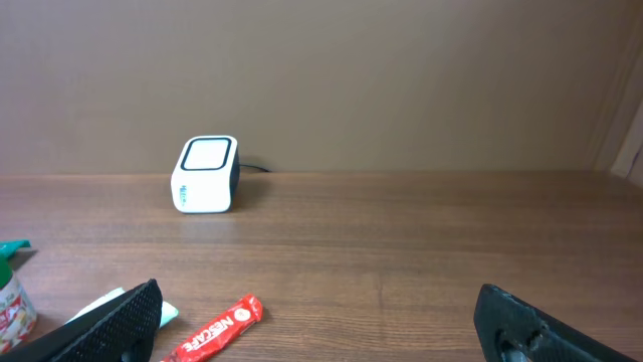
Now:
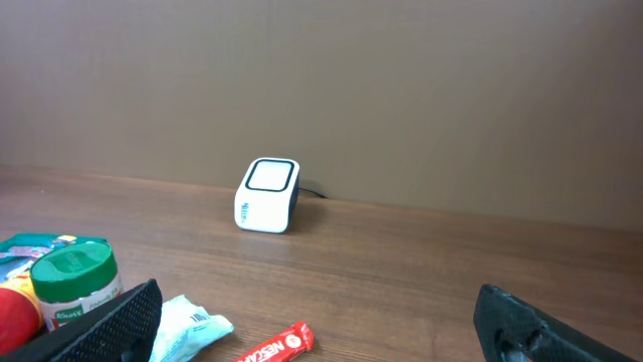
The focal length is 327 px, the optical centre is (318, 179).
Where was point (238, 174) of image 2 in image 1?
[173, 157]
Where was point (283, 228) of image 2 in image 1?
[227, 207]
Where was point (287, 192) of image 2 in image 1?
[226, 169]
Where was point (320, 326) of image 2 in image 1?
[270, 296]
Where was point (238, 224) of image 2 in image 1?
[178, 209]
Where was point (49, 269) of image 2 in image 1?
out of view
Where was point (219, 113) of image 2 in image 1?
[143, 93]
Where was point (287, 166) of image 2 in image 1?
[224, 142]
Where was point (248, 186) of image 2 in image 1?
[184, 167]
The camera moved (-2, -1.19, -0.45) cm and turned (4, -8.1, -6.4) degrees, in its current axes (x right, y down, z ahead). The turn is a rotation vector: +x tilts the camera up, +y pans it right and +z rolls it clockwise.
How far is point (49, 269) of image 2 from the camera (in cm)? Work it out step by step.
Same point in image 1: out of view, so can't triangulate
Depth by eye ≈ 29.2 cm
